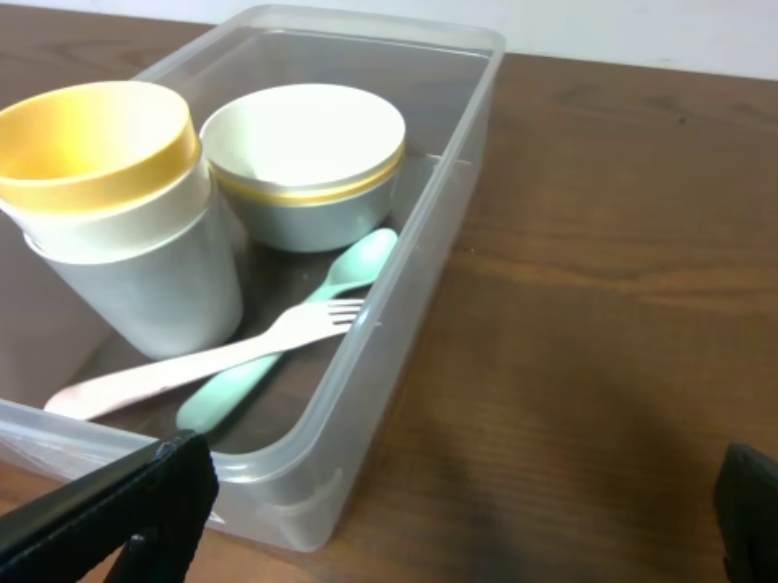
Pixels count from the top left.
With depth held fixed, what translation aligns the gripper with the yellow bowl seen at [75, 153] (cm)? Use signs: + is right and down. -16.0, -3.3
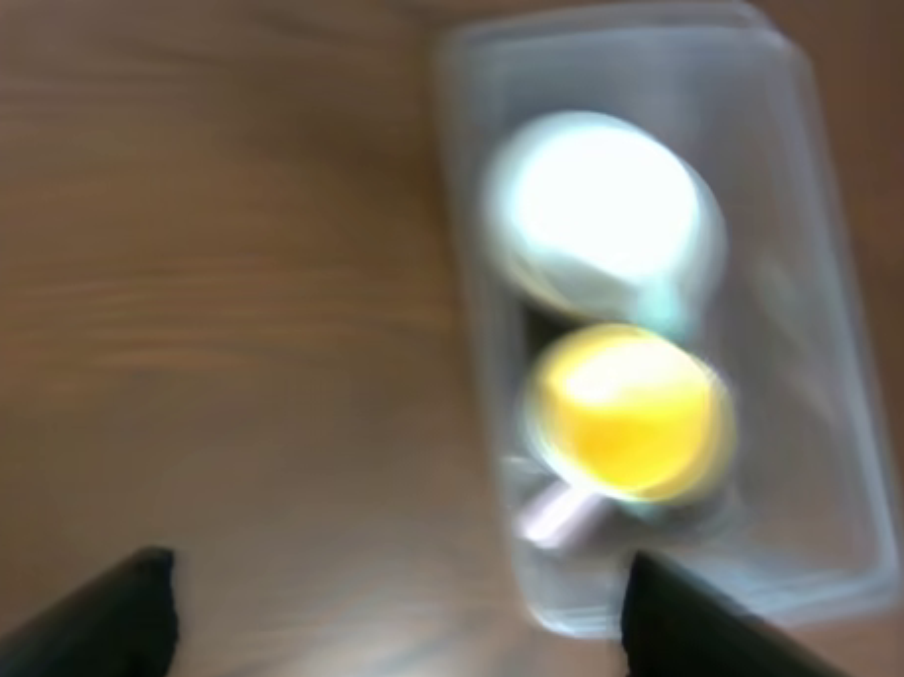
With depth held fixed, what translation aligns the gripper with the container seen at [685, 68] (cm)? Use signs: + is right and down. 18.3, -5.9
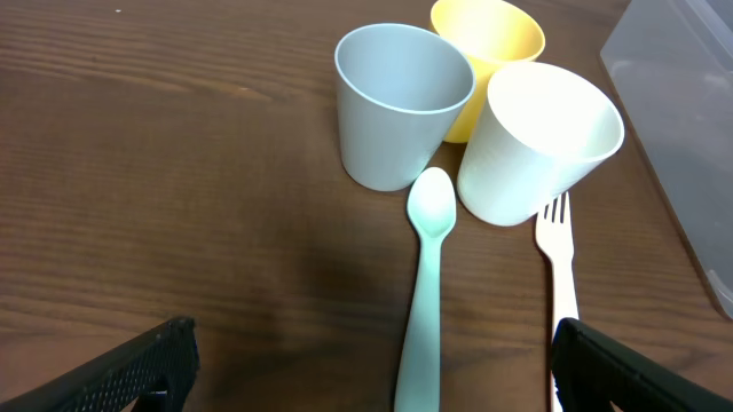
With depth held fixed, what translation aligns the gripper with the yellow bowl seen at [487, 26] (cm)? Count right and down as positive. 8.5, -7.1
